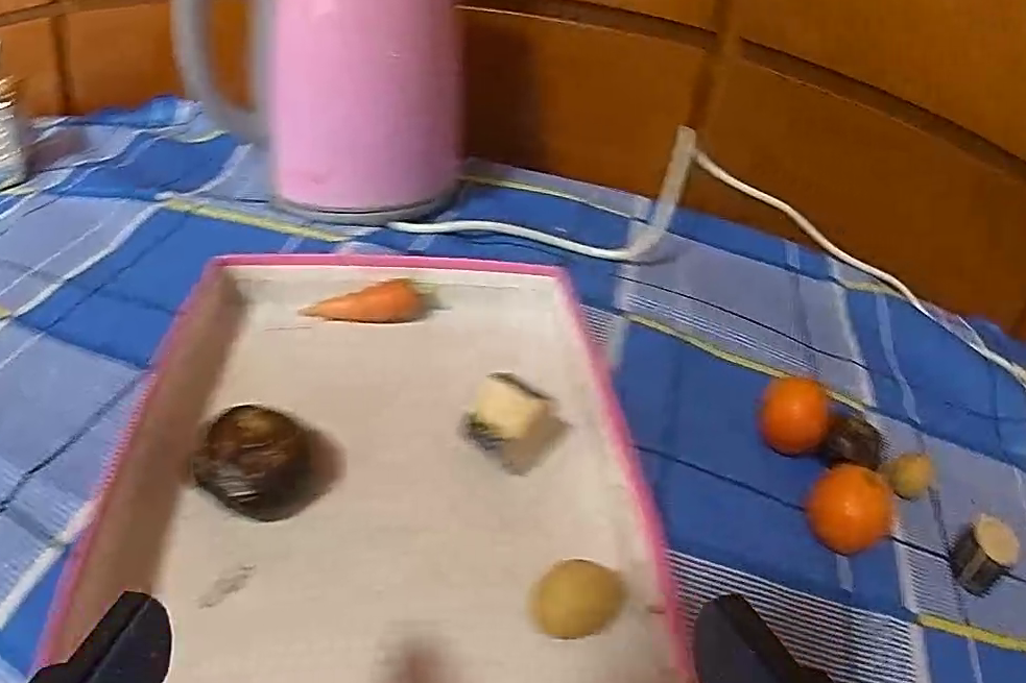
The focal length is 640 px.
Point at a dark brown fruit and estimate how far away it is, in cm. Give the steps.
Location: (253, 462)
Endpoints: (234, 510), (278, 412)
Size in the image = sqrt((278 - 234)^2 + (510 - 412)^2) = 107 px
Real size ≈ 4.0 cm
Distance from the camera = focal length * real size / size in the image = 640 * 4.0 / 107 = 23.9 cm
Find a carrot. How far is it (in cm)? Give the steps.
Location: (391, 301)
Endpoints: (300, 311), (425, 297)
Size in the image = sqrt((425 - 300)^2 + (311 - 297)^2) = 126 px
Real size ≈ 6.7 cm
Distance from the camera = focal length * real size / size in the image = 640 * 6.7 / 126 = 34.0 cm
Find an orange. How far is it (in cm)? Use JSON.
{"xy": [850, 504], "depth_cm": 23.3}
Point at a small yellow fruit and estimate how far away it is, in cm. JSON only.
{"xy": [577, 598], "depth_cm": 19.3}
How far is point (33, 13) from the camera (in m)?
0.61
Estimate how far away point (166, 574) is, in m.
0.21
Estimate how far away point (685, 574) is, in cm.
23.1
